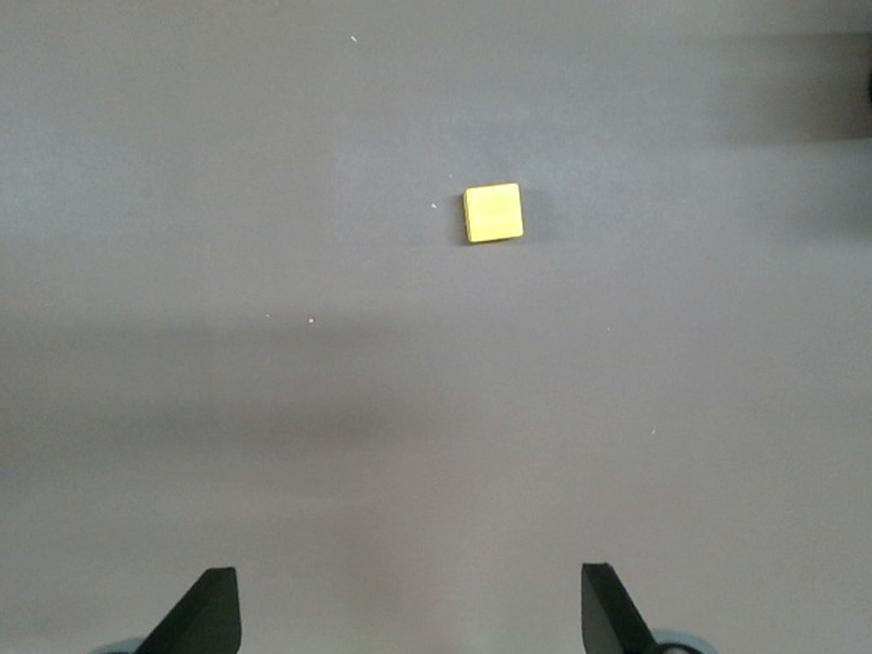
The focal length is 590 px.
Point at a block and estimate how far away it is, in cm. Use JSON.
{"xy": [493, 211], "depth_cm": 55.0}
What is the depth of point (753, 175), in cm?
58.6
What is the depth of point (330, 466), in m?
0.643
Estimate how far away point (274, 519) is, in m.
0.655
